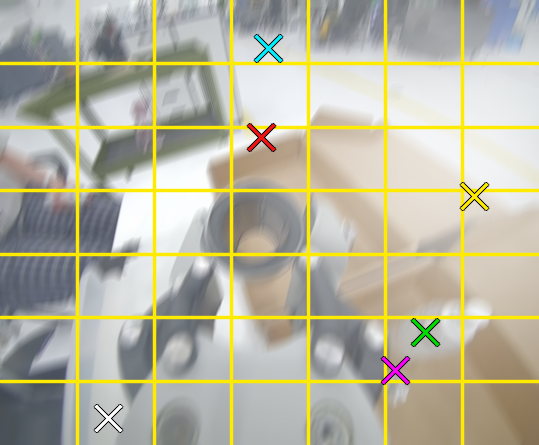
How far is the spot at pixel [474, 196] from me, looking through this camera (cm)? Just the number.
33.6

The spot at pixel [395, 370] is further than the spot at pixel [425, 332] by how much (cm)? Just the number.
5.6

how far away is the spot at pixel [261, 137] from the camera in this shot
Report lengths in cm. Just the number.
57.0

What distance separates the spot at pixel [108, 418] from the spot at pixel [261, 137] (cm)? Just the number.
60.4

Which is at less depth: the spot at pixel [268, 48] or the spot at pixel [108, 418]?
spot at pixel [108, 418]

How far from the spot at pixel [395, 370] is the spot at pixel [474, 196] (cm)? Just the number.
34.1

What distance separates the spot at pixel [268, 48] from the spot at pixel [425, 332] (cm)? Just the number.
524.1

